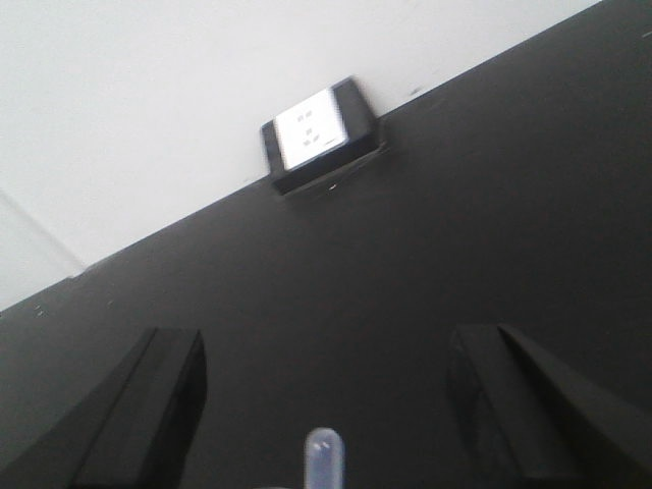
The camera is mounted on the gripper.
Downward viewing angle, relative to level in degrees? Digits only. 30
